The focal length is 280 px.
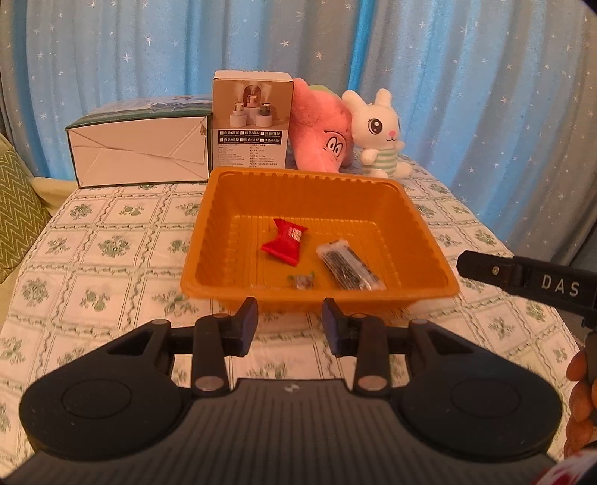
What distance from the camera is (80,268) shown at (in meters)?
0.283

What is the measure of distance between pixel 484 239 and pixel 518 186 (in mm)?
650

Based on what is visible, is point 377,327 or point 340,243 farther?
point 340,243

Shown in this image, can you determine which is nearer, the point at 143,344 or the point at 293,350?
the point at 143,344

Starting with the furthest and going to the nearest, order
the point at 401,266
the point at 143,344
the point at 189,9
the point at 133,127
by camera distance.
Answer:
the point at 189,9
the point at 133,127
the point at 401,266
the point at 143,344

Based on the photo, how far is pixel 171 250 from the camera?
334mm

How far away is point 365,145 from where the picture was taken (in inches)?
19.09

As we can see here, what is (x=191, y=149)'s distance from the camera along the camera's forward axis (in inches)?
16.92

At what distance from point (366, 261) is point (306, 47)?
539mm

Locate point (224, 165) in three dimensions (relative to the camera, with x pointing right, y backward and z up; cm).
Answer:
(-12.1, -48.3, 12.8)

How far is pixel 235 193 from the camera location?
1.241 feet

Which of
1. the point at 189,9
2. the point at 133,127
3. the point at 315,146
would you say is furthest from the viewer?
the point at 189,9

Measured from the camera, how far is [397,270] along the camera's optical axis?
34.7cm

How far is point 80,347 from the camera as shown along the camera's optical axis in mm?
207

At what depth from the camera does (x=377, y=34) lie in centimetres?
51.5

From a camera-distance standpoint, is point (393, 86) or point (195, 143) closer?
point (195, 143)

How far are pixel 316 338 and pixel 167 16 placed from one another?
83.8 cm

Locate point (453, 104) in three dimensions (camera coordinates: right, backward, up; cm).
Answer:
(47.7, -65.1, 38.8)

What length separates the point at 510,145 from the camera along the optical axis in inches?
25.22

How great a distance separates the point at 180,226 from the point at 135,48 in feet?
2.087

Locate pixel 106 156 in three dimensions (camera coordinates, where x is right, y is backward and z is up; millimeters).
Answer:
(-326, -399, 140)

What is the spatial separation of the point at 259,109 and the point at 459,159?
2.253ft

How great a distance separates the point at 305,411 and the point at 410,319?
283mm
